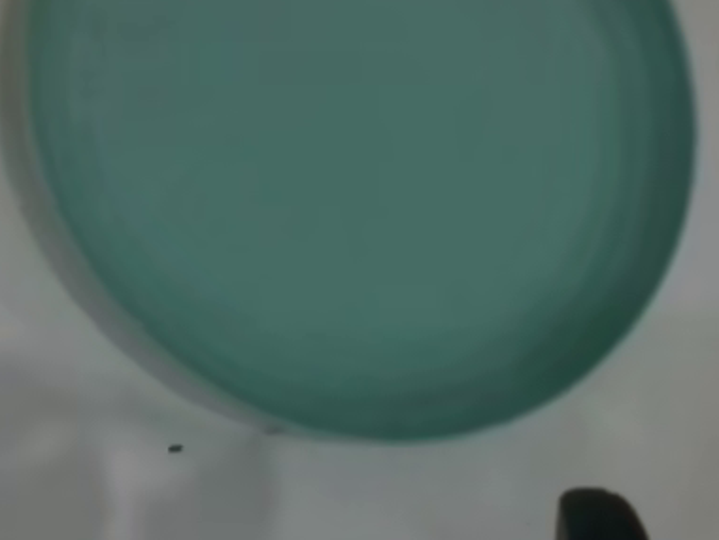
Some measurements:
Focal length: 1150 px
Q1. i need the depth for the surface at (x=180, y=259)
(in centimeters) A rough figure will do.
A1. It's roughly 32 cm from the lens.

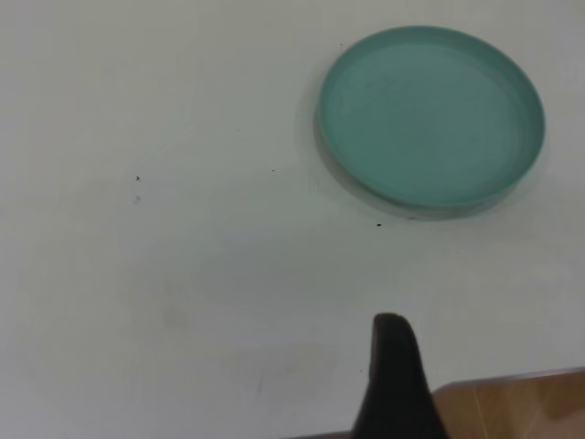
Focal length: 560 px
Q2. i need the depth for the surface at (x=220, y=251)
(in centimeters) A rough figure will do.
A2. It's roughly 46 cm from the lens.

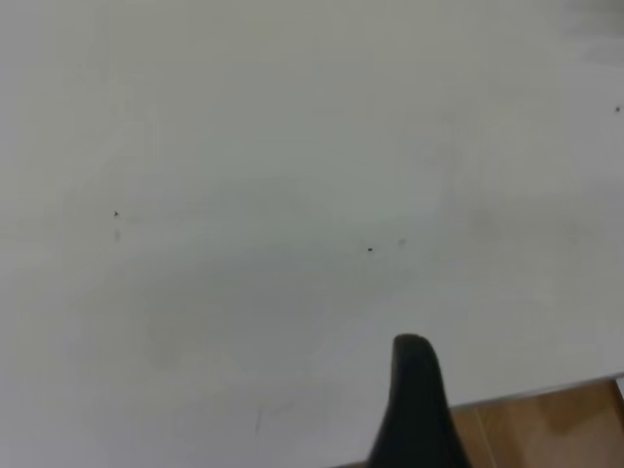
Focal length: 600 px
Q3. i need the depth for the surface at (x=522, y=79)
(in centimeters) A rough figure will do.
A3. It's roughly 58 cm from the lens.

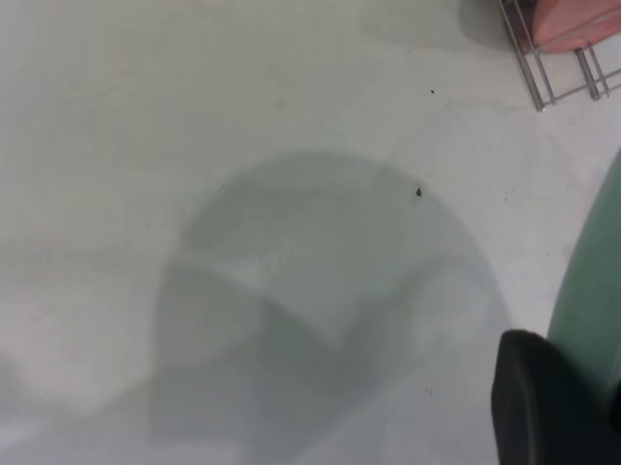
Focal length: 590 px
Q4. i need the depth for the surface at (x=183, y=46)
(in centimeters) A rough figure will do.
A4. It's roughly 25 cm from the lens.

